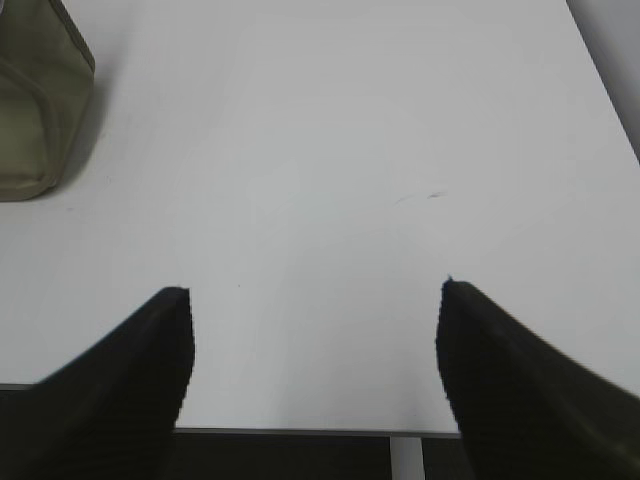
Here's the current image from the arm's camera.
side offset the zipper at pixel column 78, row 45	left: 18.2 cm
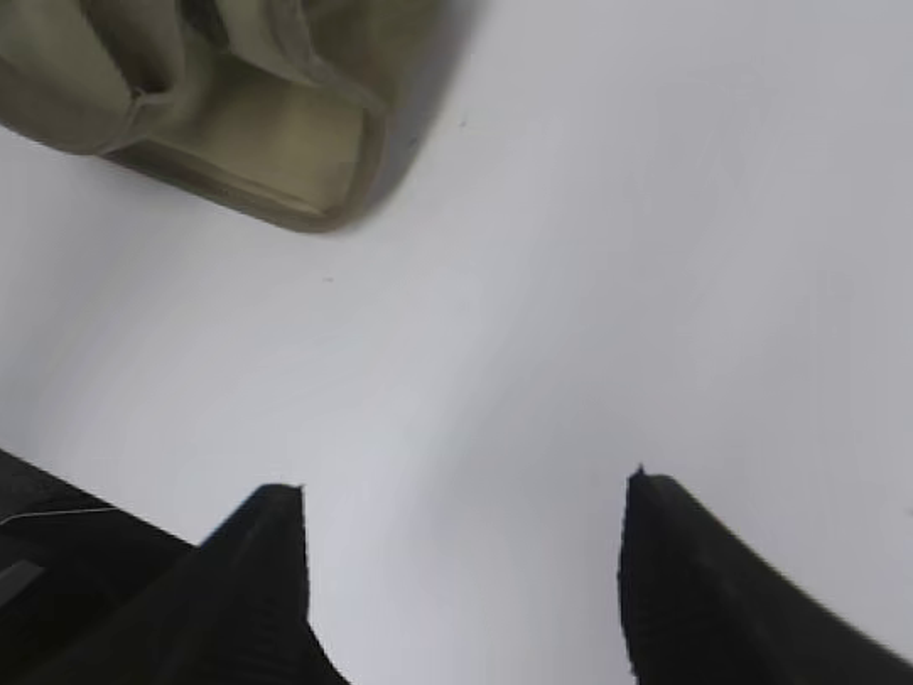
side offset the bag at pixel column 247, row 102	left: 8.9 cm
